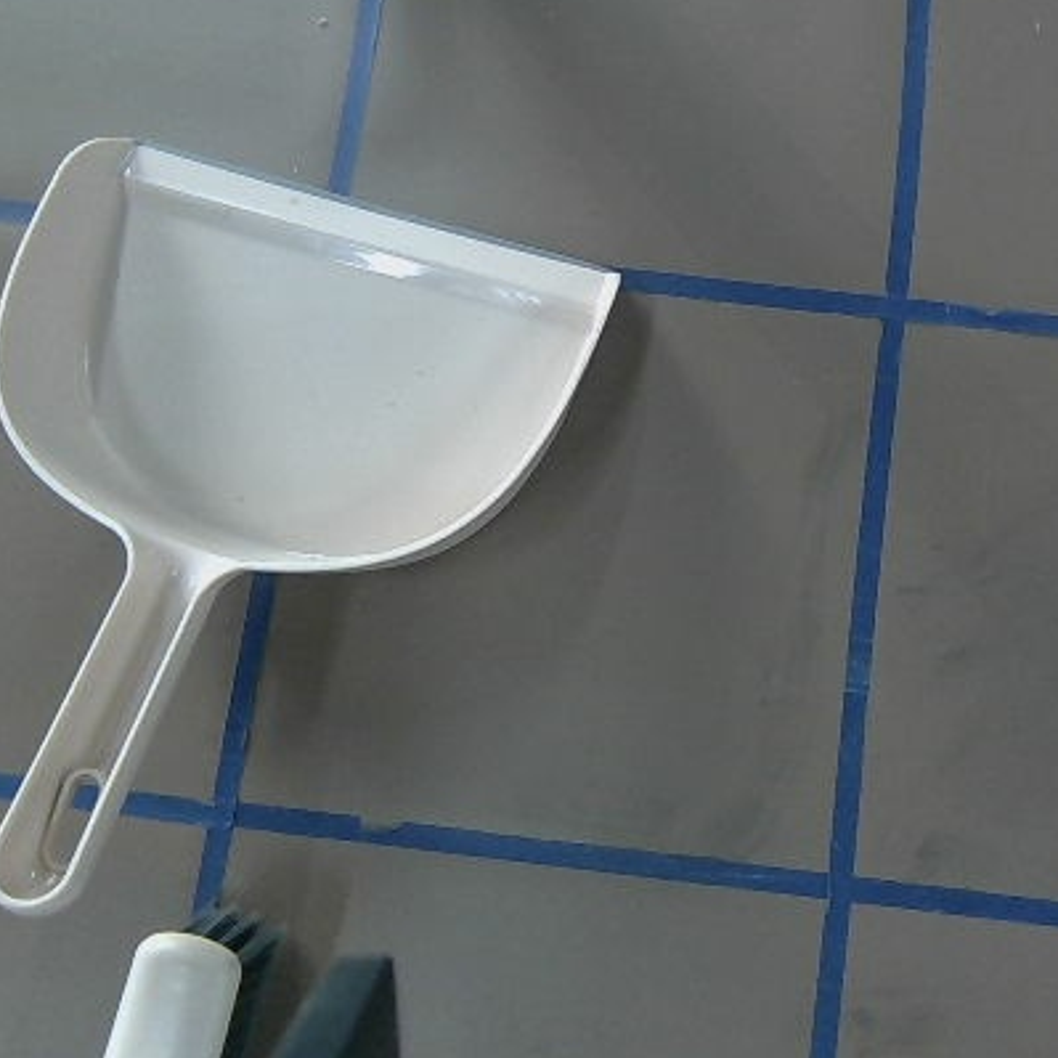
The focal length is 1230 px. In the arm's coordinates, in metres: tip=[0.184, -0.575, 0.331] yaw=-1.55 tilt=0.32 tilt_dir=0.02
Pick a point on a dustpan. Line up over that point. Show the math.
Dustpan: at (314, 391)
Going straight down, the gripper lands at: (712, 869)
Gap right in the picture: about -0.161 m
Gap up in the picture: about 0.195 m
Picture right, in the arm's axes = (cos(yaw), sin(yaw)) = (cos(-1.55), sin(-1.55)) = (0.021, -1.000)
Picture up, in the arm's axes = (-sin(yaw), cos(yaw)) = (1.000, 0.021)
Move = gap right * picture right + gap up * picture up = -0.161 * (0.021, -1.000) + 0.195 * (1.000, 0.021) = (0.192, 0.165) m
Goal = tip + move = (0.184, -0.575) + (0.192, 0.165) = (0.376, -0.410) m
Length of the move = sqrt(0.192^2 + 0.165^2) = 0.253 m
Already lined up (within 0.02 m)? 0.253 >= 0.02, so no
